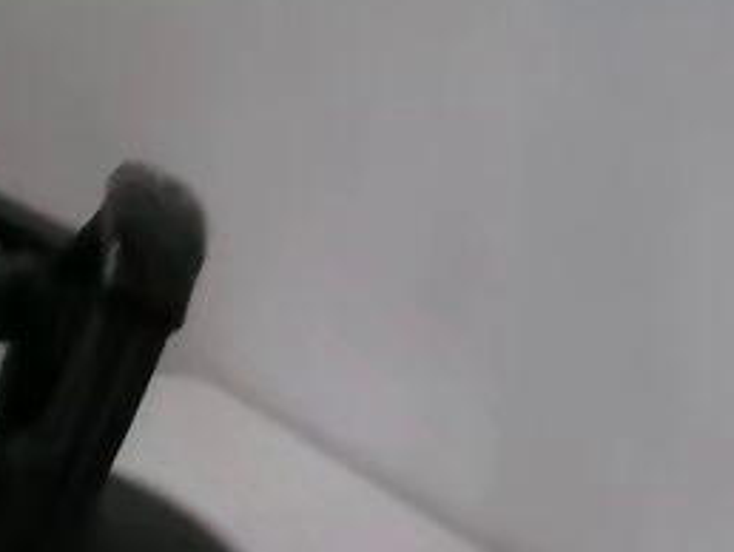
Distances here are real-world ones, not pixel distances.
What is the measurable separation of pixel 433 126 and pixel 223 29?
0.581ft

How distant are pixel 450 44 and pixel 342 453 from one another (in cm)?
20.4

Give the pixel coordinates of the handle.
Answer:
(109,351)

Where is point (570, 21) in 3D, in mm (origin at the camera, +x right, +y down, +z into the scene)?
(71, -89, 606)

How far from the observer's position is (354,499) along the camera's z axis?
72.3cm

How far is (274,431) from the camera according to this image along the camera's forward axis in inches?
31.76

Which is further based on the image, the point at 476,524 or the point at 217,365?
the point at 217,365

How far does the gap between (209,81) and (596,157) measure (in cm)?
29.7

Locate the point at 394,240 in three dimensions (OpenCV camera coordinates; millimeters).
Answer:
(11, -15, 722)

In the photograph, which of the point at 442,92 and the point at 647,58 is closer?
the point at 647,58

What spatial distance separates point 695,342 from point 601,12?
118 mm

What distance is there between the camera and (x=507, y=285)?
65.3 centimetres

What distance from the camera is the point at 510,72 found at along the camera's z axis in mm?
639

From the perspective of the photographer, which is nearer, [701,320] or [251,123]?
[701,320]

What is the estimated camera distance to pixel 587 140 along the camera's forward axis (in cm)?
60.3

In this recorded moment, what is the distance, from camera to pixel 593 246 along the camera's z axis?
605 millimetres

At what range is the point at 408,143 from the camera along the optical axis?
2.308 ft

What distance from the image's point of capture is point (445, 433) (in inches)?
27.60
